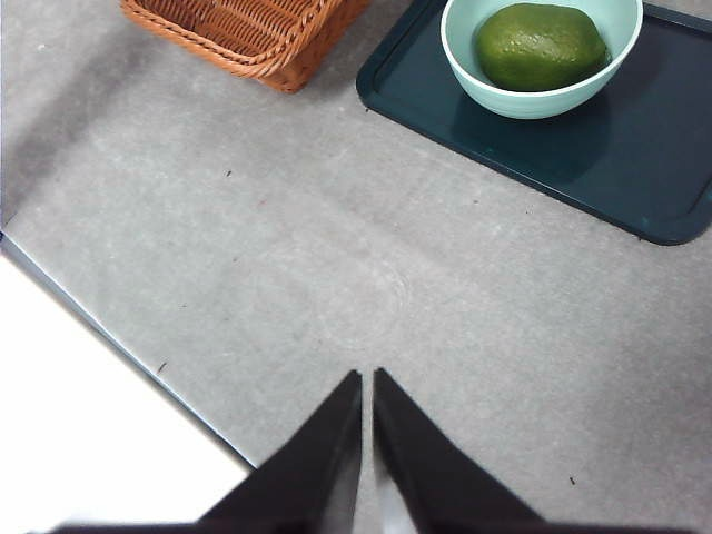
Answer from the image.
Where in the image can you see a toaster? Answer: not in frame
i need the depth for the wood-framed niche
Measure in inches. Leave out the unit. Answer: no wood-framed niche in view
